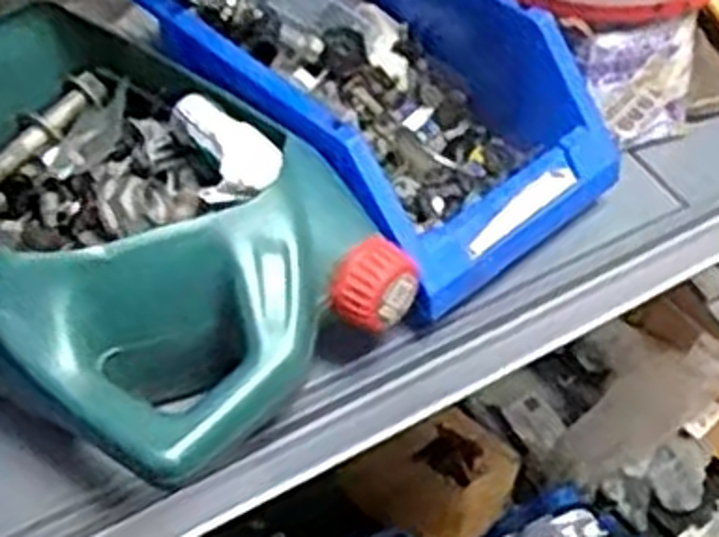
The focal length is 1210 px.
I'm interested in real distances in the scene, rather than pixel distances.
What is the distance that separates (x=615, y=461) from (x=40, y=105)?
0.951m

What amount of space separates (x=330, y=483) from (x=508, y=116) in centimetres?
83.4

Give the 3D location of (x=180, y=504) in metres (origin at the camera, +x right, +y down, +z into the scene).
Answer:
(-0.093, 0.124, 0.640)

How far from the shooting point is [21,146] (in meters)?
0.723

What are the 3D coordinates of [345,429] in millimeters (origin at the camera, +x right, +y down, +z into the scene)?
(-8, 89, 667)

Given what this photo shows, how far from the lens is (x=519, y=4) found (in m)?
0.686

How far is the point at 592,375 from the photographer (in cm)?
157.5

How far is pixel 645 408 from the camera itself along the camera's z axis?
59.05 inches

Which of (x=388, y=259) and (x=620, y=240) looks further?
(x=620, y=240)

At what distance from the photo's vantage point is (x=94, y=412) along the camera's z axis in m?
0.558

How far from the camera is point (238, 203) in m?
0.597

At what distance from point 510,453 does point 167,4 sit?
0.843 metres

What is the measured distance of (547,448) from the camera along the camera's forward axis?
1.599 meters

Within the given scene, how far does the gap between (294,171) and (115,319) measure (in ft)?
0.365

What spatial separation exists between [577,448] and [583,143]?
0.892m

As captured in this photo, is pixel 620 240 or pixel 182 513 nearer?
pixel 182 513

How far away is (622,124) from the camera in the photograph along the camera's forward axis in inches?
28.90

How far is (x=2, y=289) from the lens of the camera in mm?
565

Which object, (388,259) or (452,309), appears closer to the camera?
(388,259)

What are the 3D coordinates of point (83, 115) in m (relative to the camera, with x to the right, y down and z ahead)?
(-0.156, -0.087, 0.724)

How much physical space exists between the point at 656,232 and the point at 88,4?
362 millimetres
